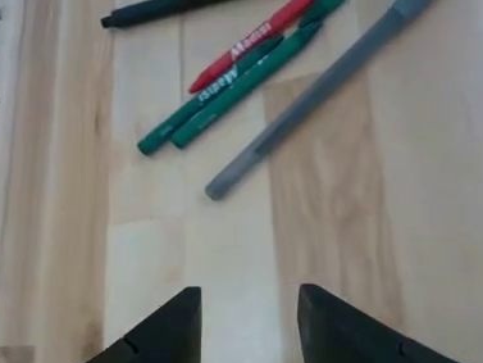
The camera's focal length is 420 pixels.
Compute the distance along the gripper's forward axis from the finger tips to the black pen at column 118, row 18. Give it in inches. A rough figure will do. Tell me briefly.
7 inches.
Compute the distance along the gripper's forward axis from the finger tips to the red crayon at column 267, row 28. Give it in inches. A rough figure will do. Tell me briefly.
5 inches.
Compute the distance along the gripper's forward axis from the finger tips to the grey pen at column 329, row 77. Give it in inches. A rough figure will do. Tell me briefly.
4 inches.
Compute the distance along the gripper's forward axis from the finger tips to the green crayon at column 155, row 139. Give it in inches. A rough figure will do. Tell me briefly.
5 inches.
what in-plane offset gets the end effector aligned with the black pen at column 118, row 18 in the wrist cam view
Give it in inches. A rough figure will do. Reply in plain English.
3 inches left and 4 inches up to line up with the black pen at column 118, row 18.
